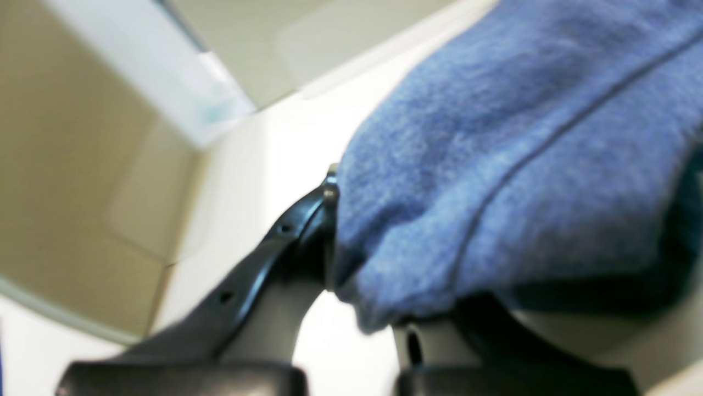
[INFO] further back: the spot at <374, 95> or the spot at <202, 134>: the spot at <202, 134>
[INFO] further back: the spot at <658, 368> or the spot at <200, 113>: the spot at <200, 113>
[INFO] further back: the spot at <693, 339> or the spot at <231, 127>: the spot at <231, 127>
